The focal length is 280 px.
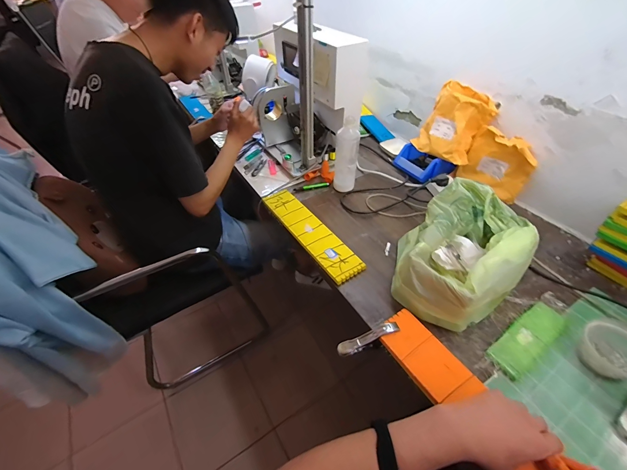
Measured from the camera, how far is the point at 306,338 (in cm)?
120.1

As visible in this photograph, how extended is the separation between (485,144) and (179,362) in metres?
1.37

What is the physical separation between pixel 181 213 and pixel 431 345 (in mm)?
679

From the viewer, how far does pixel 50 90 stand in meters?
1.26

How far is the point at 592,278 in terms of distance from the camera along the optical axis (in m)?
0.62

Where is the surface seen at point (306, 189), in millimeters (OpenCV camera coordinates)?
(-20, -138, 847)

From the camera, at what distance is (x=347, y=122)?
71.7cm

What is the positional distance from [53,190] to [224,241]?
473 mm

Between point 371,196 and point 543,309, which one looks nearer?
point 543,309

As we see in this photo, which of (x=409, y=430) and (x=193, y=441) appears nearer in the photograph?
(x=409, y=430)

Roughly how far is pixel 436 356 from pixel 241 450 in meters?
0.84

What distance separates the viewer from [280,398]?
1065mm

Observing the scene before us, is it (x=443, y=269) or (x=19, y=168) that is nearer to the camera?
(x=443, y=269)

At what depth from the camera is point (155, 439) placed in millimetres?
1326

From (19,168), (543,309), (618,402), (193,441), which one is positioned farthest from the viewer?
(193,441)

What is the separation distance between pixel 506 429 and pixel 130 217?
90.9 centimetres

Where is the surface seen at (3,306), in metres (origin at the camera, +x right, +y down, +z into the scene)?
(-0.586, 0.135, 0.534)

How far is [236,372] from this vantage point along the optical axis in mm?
1112

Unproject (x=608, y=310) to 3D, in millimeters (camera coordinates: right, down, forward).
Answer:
(573, 147, 547)

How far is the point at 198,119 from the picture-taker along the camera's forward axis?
1169mm

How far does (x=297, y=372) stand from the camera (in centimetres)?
114.2

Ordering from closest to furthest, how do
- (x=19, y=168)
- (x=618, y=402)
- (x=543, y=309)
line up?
(x=618, y=402) < (x=543, y=309) < (x=19, y=168)

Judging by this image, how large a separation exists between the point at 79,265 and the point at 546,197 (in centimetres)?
116.7
